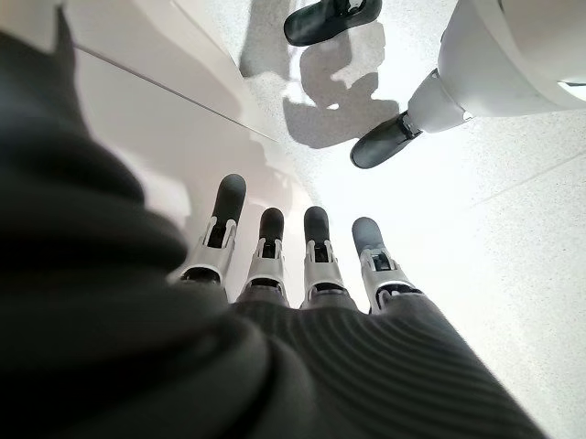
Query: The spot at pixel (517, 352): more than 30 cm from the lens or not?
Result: Yes
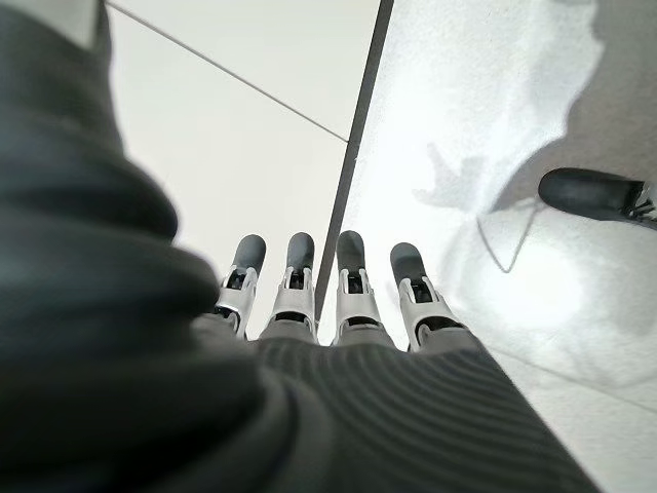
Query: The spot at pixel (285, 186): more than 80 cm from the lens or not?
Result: No
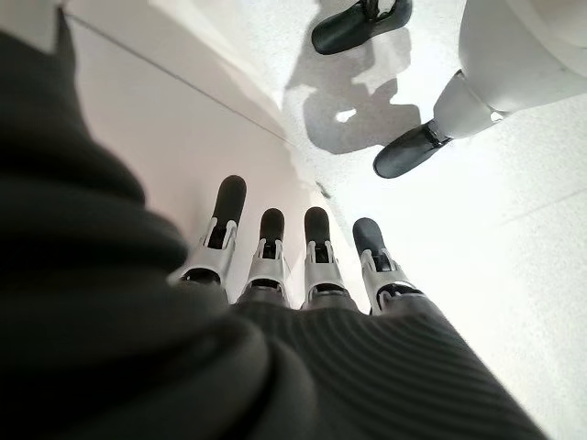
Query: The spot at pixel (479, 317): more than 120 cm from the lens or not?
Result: No
